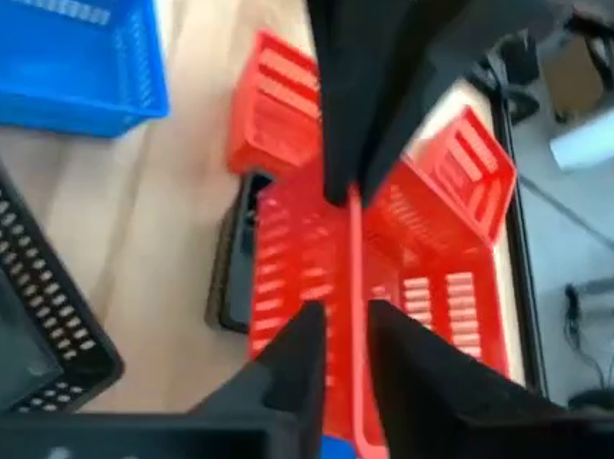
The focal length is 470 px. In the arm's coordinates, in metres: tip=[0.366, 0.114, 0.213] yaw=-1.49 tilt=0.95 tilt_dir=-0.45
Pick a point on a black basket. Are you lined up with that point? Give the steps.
Black basket: pixel (228, 316)
Going straight down, the gripper lands at: (109, 393)
Error right in the picture ~ 0.048 m
Error up in the picture ~ 0.042 m
Picture right, in the arm's axes = (cos(yaw), sin(yaw)) = (cos(-1.49), sin(-1.49)) = (0.081, -0.997)
Picture up, in the arm's axes = (-sin(yaw), cos(yaw)) = (0.997, 0.081)
Move = error right * picture right + error up * picture up = 0.048 * (0.081, -0.997) + 0.042 * (0.997, 0.081) = (0.046, -0.044) m
New position = tip + move = (0.366, 0.114) + (0.046, -0.044) = (0.412, 0.070) m
Distance to move = sqrt(0.046**2 + (-0.044)**2) = 0.064 m
Lined up (within 0.02 m)? 0.064 >= 0.02, so no
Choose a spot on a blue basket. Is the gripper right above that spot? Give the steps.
Blue basket: pixel (30, 52)
Going straight down, the gripper lands at: (109, 393)
Error right in the picture ~ -0.086 m
Error up in the picture ~ 0.209 m
Picture right, in the arm's axes = (cos(yaw), sin(yaw)) = (cos(-1.49), sin(-1.49)) = (0.081, -0.997)
Picture up, in the arm's axes = (-sin(yaw), cos(yaw)) = (0.997, 0.081)
Move = error right * picture right + error up * picture up = -0.086 * (0.081, -0.997) + 0.209 * (0.997, 0.081) = (0.201, 0.103) m
New position = tip + move = (0.366, 0.114) + (0.201, 0.103) = (0.567, 0.217) m
Distance to move = sqrt(0.201**2 + 0.103**2) = 0.226 m
Lined up (within 0.02 m)? 0.226 >= 0.02, so no
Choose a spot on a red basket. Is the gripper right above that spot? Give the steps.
Red basket: pixel (275, 123)
Going straight down, the gripper lands at: (109, 393)
Error right in the picture ~ 0.104 m
Error up in the picture ~ 0.236 m
Picture right, in the arm's axes = (cos(yaw), sin(yaw)) = (cos(-1.49), sin(-1.49)) = (0.081, -0.997)
Picture up, in the arm's axes = (-sin(yaw), cos(yaw)) = (0.997, 0.081)
Move = error right * picture right + error up * picture up = 0.104 * (0.081, -0.997) + 0.236 * (0.997, 0.081) = (0.244, -0.085) m
New position = tip + move = (0.366, 0.114) + (0.244, -0.085) = (0.610, 0.029) m
Distance to move = sqrt(0.244**2 + (-0.085)**2) = 0.258 m
Lined up (within 0.02 m)? 0.258 >= 0.02, so no
